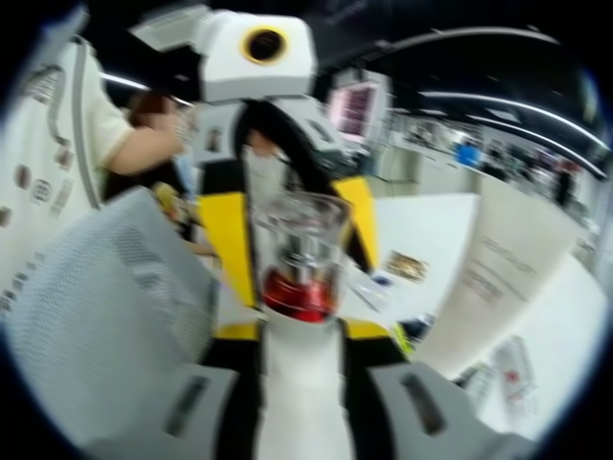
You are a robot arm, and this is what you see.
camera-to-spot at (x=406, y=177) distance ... 336.6 cm
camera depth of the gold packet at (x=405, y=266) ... 29.4 cm
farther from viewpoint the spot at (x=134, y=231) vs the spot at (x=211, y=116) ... the spot at (x=134, y=231)
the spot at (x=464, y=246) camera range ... 33.8 cm
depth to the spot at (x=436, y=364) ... 8.7 cm
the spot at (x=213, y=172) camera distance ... 8.4 cm
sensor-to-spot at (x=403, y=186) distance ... 319.0 cm
